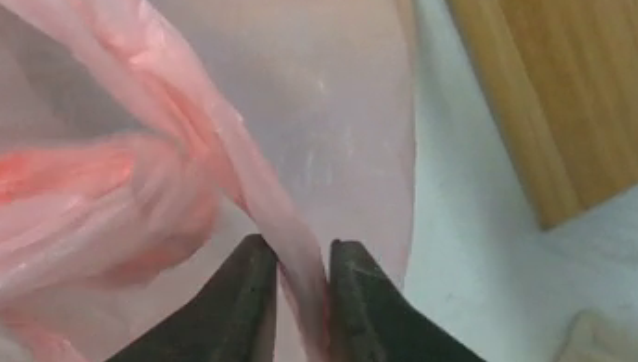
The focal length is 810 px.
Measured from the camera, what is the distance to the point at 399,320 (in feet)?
0.336

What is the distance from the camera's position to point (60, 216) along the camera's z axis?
157 millimetres

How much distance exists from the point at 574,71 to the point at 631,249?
0.094m

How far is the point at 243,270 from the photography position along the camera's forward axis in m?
0.124

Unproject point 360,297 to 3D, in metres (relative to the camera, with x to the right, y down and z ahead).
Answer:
(0.006, 0.016, 0.110)

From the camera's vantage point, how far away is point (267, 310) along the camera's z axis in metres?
0.120

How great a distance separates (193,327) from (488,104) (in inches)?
11.39

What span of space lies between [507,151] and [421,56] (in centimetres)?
6.0

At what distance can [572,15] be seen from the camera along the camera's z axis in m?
0.364

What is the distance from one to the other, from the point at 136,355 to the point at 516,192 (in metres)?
0.309

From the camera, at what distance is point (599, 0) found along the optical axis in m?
0.366

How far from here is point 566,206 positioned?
1.221ft

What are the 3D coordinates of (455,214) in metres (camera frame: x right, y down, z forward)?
(0.063, 0.015, 0.372)

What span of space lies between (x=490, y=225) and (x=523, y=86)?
0.066 m

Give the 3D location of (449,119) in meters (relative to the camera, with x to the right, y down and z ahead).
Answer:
(0.060, -0.028, 0.368)

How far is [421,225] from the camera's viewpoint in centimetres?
37.0

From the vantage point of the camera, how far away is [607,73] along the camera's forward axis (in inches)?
14.56
